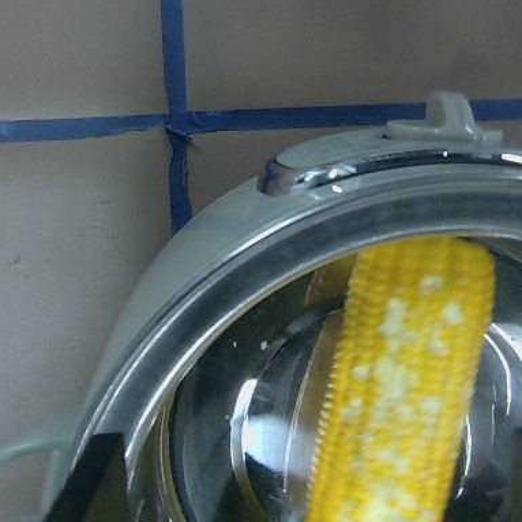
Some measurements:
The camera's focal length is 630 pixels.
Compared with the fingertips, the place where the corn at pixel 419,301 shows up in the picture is higher.
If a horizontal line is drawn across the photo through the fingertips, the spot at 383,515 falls below it.
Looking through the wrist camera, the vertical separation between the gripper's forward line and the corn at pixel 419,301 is 2.2 cm up.
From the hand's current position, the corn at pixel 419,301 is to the right.
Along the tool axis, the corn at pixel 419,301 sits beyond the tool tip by 6.1 cm.
